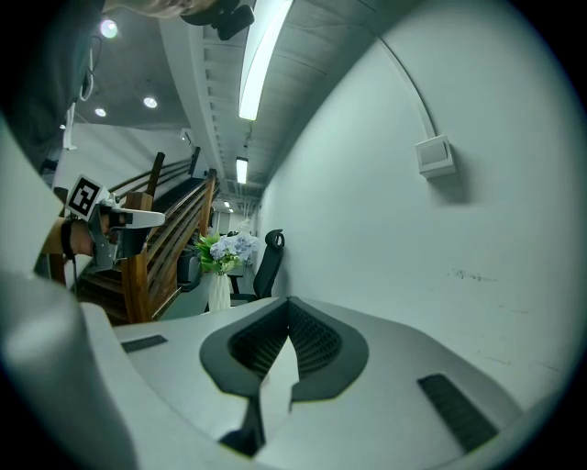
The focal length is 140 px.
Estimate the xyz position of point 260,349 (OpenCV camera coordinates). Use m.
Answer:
(-0.021, 0.075, 0.073)

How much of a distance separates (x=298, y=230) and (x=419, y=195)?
81.6cm

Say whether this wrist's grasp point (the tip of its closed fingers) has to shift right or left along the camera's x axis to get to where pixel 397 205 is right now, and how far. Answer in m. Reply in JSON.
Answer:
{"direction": "right", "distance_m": 0.314}

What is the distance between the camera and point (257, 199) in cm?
368.3

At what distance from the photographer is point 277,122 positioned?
1534 mm

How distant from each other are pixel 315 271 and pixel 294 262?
314 millimetres

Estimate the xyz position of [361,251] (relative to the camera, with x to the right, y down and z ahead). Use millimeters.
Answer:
(246, 65, 465)

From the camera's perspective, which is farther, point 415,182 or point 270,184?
point 270,184

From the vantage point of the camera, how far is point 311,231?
846 millimetres

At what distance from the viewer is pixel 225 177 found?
10.986 feet

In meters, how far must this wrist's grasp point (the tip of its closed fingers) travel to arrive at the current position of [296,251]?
0.924

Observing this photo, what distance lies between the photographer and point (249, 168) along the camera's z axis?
9.743 feet

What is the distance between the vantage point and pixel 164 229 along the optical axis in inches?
49.32

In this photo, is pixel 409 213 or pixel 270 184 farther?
pixel 270 184

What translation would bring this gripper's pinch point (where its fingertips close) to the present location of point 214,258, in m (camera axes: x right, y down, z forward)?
(-0.213, 0.018, 0.247)

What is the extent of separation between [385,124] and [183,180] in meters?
5.256

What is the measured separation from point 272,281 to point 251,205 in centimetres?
312.0

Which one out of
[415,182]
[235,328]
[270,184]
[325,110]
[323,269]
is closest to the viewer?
[235,328]

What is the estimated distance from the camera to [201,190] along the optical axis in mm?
2302

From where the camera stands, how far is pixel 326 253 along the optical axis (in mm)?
668

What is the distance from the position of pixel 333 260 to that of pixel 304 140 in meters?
1.090

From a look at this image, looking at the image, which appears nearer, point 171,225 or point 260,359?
point 260,359

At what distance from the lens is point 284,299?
10.2 centimetres

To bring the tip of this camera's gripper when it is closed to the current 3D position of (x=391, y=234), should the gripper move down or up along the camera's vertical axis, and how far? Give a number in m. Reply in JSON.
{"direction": "up", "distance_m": 0.048}

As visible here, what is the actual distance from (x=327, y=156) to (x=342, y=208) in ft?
1.230

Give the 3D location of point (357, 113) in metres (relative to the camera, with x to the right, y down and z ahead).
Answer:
(0.306, -0.570, 0.505)

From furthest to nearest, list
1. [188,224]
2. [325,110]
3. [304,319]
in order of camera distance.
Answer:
[188,224], [325,110], [304,319]
